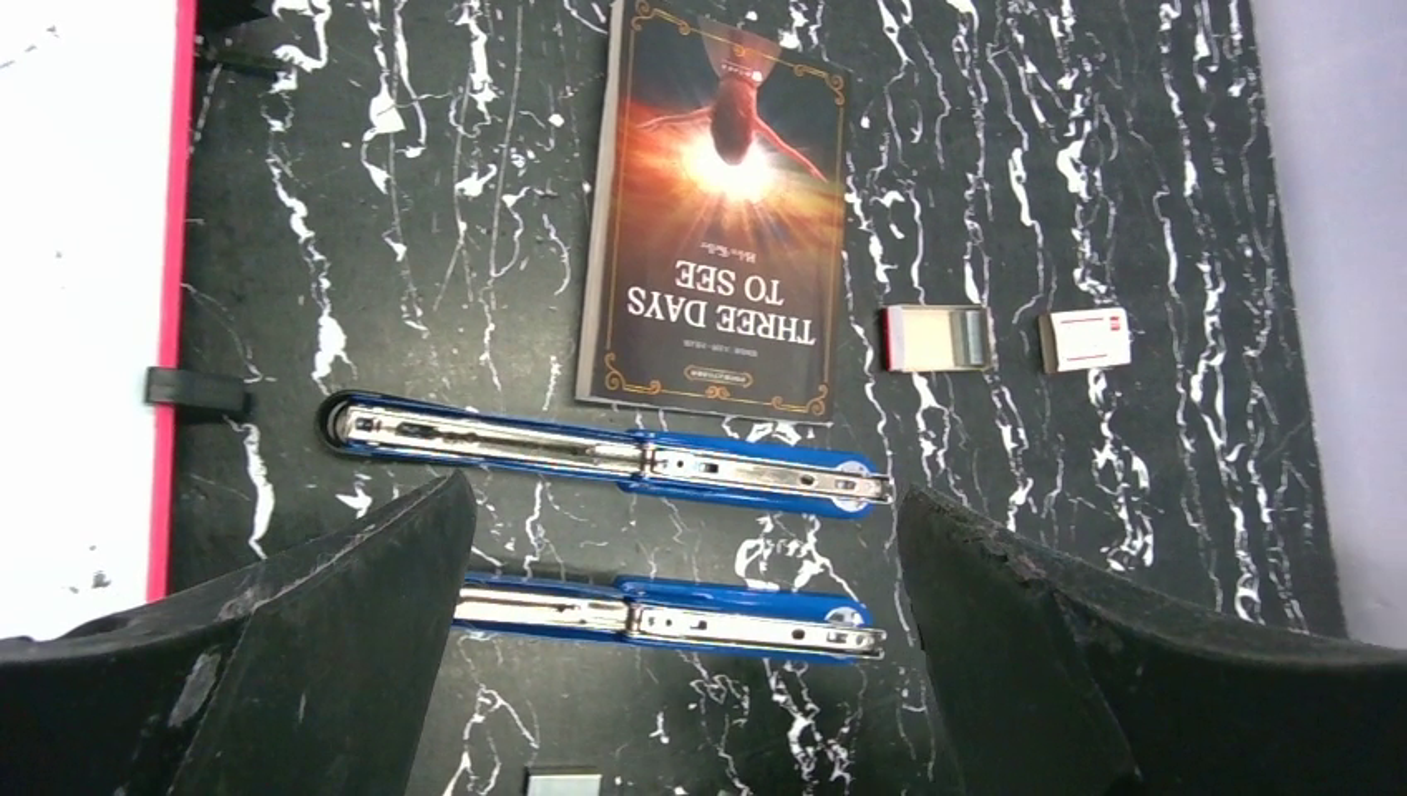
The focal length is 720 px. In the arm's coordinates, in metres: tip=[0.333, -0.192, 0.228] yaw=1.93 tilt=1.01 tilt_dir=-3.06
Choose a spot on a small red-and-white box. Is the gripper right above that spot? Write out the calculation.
Small red-and-white box: pixel (1087, 344)
Spot straight below the gripper: (516, 473)
Error right in the picture ≈ 0.374 m
Error up in the picture ≈ 0.082 m
Picture right, in the arm's axes = (cos(yaw), sin(yaw)) = (cos(1.93), sin(1.93)) = (-0.352, 0.936)
Picture up, in the arm's axes = (-sin(yaw), cos(yaw)) = (-0.936, -0.352)
Move = error right × picture right + error up × picture up = 0.374 × (-0.352, 0.936) + 0.082 × (-0.936, -0.352) = (-0.208, 0.321) m
Goal = tip + move = (0.333, -0.192) + (-0.208, 0.321) = (0.125, 0.129) m
Length of the move = √((-0.208)² + 0.321²) = 0.382 m
Lined up (within 0.02 m)? 0.382 ≥ 0.02, so no
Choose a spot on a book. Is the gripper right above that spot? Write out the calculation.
Book: pixel (710, 307)
Spot straight below the gripper: (516, 473)
Error right in the picture ≈ 0.099 m
Error up in the picture ≈ 0.085 m
Picture right, in the arm's axes = (cos(yaw), sin(yaw)) = (cos(1.93), sin(1.93)) = (-0.352, 0.936)
Picture up, in the arm's axes = (-sin(yaw), cos(yaw)) = (-0.936, -0.352)
Move = error right × picture right + error up × picture up = 0.099 × (-0.352, 0.936) + 0.085 × (-0.936, -0.352) = (-0.114, 0.063) m
Goal = tip + move = (0.333, -0.192) + (-0.114, 0.063) = (0.219, -0.129) m
Length of the move = √((-0.114)² + 0.063²) = 0.130 m
Lined up (within 0.02 m)? 0.130 ≥ 0.02, so no
